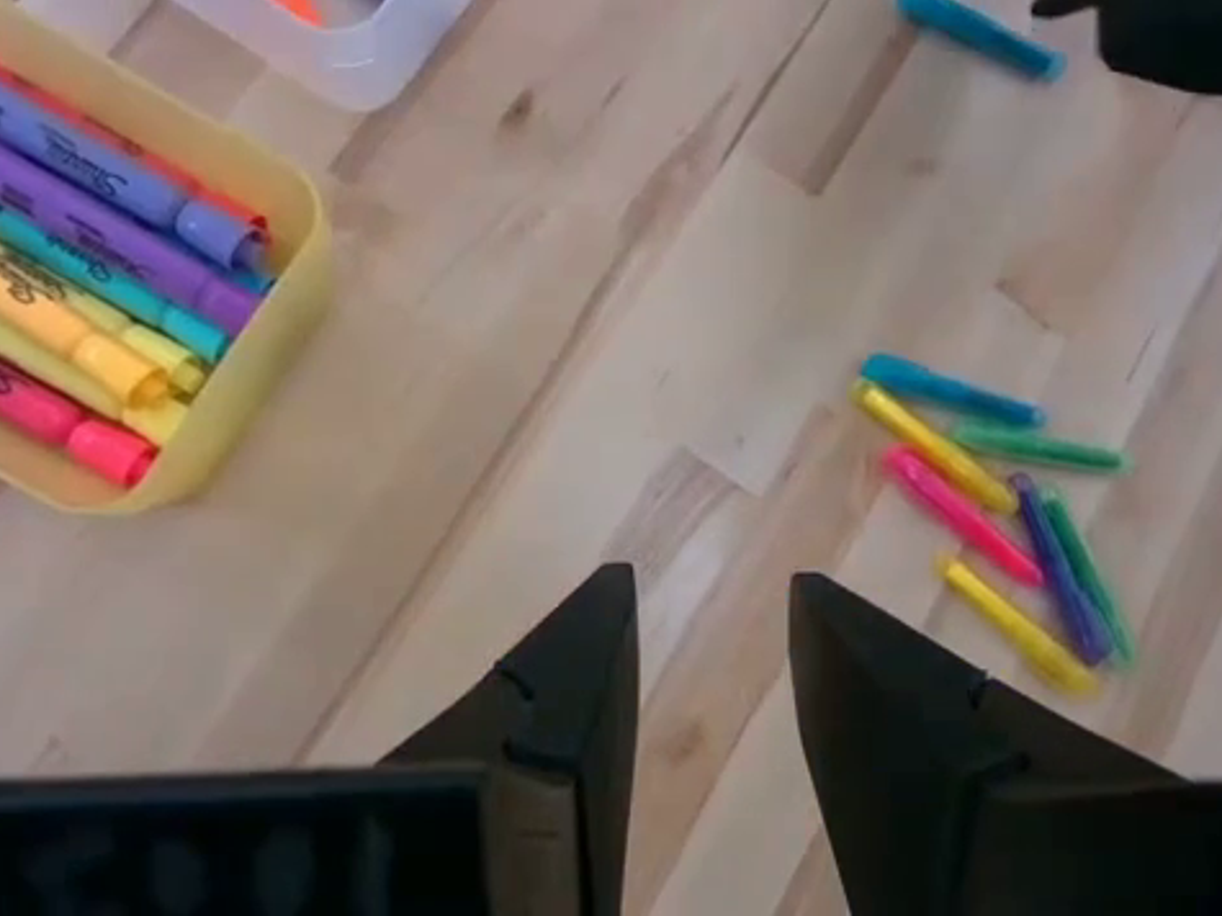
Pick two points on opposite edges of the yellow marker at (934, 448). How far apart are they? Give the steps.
True size: about 8.6 cm
Edge pixels: (855, 384), (1011, 510)
Size in the image = sqrt((1011 - 855)^2 + (510 - 384)^2) = 201 px
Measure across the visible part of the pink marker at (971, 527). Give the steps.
True size: about 8.6 cm
Edge pixels: (888, 452), (1037, 586)
Size in the image = sqrt((1037 - 888)^2 + (586 - 452)^2) = 200 px
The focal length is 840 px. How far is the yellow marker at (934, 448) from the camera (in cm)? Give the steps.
Depth = focal length * true size / size in the image = 840 * 8.6 / 201 = 35.9 cm
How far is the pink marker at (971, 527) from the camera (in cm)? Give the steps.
Depth = focal length * true size / size in the image = 840 * 8.6 / 200 = 36.1 cm
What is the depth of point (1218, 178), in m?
0.403
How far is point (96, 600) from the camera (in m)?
0.296
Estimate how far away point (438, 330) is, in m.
0.330
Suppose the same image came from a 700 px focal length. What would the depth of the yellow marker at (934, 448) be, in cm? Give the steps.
Depth = focal length * true size / size in the image = 700 * 8.6 / 201 = 30.0 cm
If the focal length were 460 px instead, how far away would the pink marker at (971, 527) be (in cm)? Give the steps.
Depth = focal length * true size / size in the image = 460 * 8.6 / 200 = 19.8 cm
